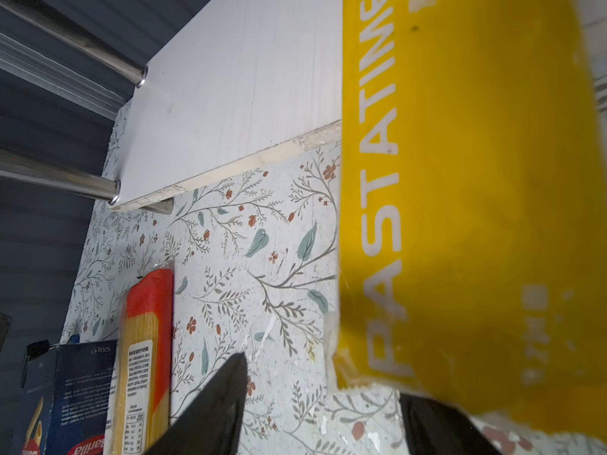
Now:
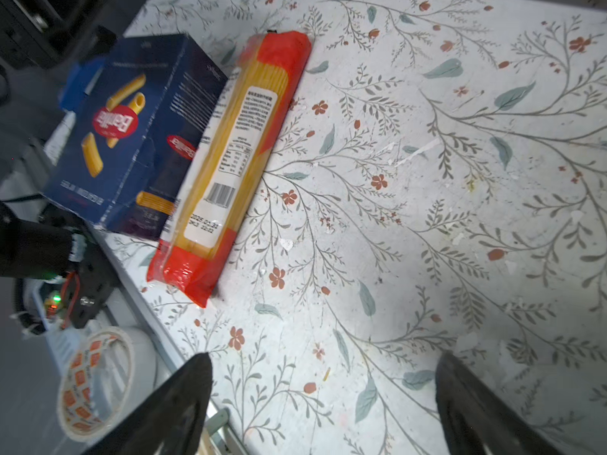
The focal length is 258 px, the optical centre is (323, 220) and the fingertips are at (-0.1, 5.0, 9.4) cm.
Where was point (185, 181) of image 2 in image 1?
out of view
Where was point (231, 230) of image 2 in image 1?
out of view
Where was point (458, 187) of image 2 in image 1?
[303, 360]
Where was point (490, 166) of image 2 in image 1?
[317, 324]
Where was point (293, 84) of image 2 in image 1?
[167, 315]
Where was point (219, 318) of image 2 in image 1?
out of view
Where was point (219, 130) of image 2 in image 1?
[116, 407]
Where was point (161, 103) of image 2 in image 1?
[49, 429]
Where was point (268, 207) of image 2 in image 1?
out of view
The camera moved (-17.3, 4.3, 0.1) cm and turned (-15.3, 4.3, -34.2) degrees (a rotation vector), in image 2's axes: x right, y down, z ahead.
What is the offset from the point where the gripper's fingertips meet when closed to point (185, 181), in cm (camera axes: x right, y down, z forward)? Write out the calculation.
Match in image 1: out of view, so can't triangulate
Estimated depth ≈ 26.5 cm
Right of the camera ≈ -14.1 cm
Down from the camera ≈ -3.7 cm
Offset = (right, down, depth) - fingertips = (-14.1, -3.7, 26.5) - (-0.1, 5.0, 9.4) = (-14.0, -8.7, 17.1) cm
Between the fingers? no
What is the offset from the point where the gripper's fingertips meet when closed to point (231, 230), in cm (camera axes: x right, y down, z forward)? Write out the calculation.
Match in image 1: out of view, so can't triangulate
Estimated depth ≈ 25.3 cm
Right of the camera = (x - centre x) * depth / focal length = (231 - 323) * 25.3 / 258 = -9.0 cm
Down from the camera = (y - centre y) * depth / focal length = (230 - 220) * 25.3 / 258 = 1.0 cm
Offset = (right, down, depth) - fingertips = (-9.0, 1.0, 25.3) - (-0.1, 5.0, 9.4) = (-8.9, -4.0, 15.9) cm
Between the fingers? no
